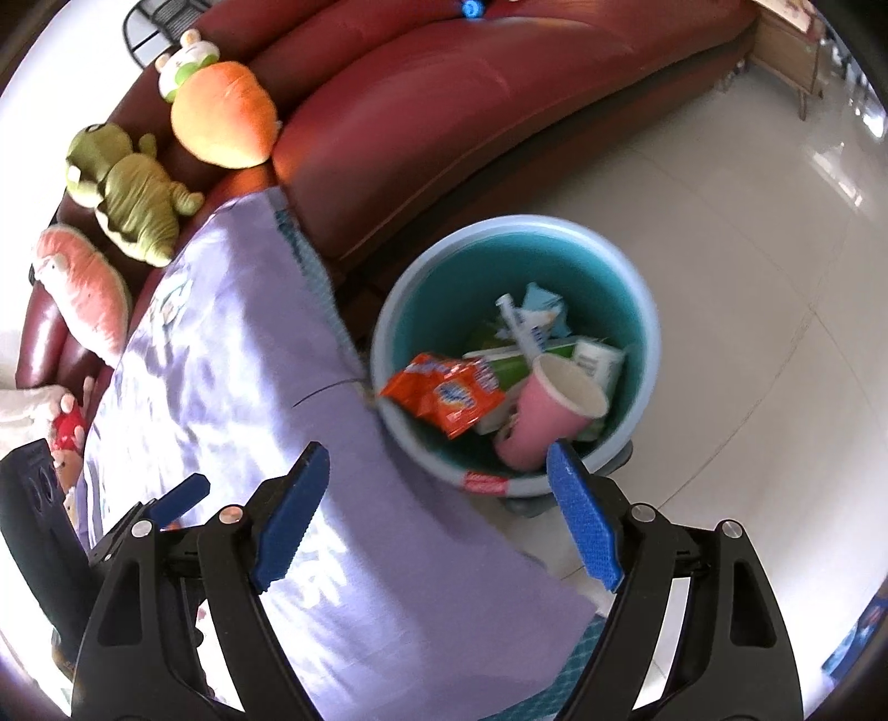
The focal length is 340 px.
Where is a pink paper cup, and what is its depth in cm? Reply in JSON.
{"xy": [547, 416], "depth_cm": 24.0}
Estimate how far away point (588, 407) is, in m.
0.244
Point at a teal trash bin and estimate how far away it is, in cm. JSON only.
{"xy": [637, 310], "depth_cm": 22.6}
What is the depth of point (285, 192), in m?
0.487
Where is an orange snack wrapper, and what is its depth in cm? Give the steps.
Position in the image: (449, 397)
Edges: (409, 363), (487, 413)
Apparent span = √((487 - 409)² + (413 - 363)²) = 93 px
Physical span ≈ 7.5 cm
Distance from the camera = focal length × physical span / apparent span = 340 × 7.5 / 93 = 27.4 cm
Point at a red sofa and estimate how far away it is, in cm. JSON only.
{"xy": [444, 128], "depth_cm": 42.2}
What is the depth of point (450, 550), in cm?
21.1
